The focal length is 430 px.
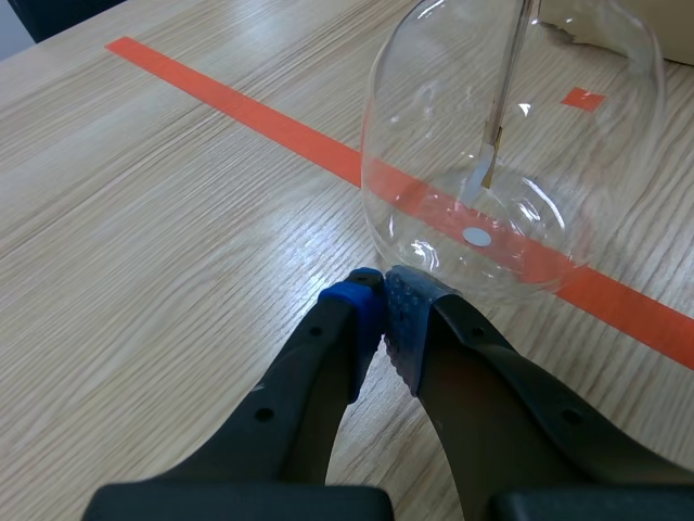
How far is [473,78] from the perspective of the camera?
9.95 inches

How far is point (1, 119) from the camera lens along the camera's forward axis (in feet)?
0.938

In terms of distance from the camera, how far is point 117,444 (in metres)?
0.151

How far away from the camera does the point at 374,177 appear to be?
0.697 feet

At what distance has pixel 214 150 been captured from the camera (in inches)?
9.46

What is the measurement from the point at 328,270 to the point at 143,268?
87 mm

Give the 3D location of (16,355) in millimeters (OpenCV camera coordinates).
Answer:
(-140, 36, 177)

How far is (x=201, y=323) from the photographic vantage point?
17.6 cm

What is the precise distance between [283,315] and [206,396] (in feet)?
0.138

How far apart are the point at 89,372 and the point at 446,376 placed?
14.6cm

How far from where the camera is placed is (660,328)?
15.3 centimetres

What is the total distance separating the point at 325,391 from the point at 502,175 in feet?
0.524

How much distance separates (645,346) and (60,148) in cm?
32.1

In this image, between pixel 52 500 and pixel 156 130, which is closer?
pixel 52 500

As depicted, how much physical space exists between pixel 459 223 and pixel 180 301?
0.126 metres

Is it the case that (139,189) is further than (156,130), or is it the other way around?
(156,130)

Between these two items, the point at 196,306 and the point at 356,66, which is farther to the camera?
the point at 356,66

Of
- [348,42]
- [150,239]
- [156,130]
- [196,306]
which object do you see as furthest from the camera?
[348,42]

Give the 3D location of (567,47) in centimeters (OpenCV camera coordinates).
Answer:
(13.5, -13.9, 26.3)

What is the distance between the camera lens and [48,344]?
0.178 meters

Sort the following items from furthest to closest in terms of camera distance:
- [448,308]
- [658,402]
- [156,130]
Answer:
[156,130] → [658,402] → [448,308]

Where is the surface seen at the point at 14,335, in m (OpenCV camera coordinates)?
(-0.145, 0.029, 0.183)

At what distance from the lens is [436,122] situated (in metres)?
0.233
